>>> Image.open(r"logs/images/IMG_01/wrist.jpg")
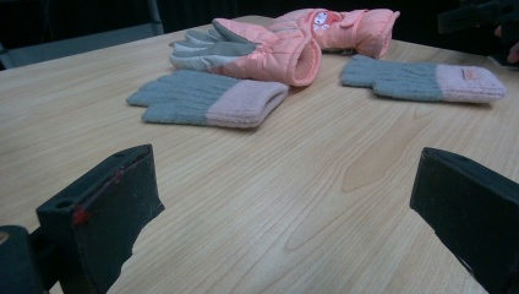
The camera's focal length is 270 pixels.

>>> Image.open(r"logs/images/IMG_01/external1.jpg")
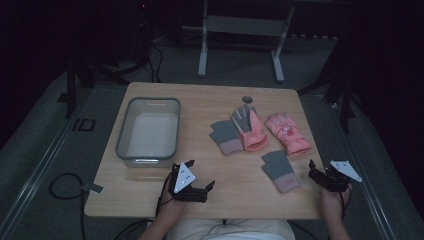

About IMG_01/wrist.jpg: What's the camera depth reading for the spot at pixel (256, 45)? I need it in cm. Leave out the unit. 31.1
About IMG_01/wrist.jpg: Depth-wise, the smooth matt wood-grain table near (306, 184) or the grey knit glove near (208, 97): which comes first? smooth matt wood-grain table
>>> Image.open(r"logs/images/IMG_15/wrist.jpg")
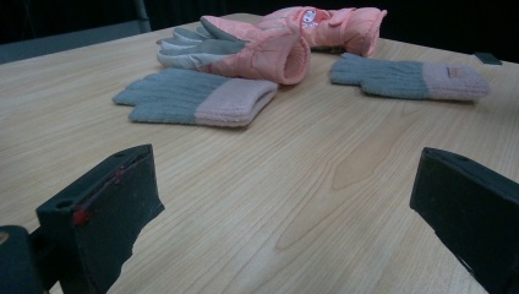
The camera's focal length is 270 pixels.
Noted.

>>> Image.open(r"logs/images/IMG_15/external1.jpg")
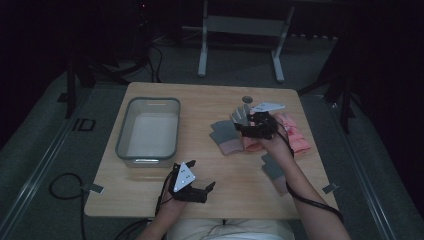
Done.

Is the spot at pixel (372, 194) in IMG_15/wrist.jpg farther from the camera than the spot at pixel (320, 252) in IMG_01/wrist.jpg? yes
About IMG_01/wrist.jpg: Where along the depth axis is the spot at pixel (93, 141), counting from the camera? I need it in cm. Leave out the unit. 22.7
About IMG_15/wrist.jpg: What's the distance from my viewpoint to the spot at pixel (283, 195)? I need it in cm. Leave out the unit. 17.0
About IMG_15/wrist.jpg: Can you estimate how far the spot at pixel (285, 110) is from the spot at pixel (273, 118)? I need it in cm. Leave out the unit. 1.9
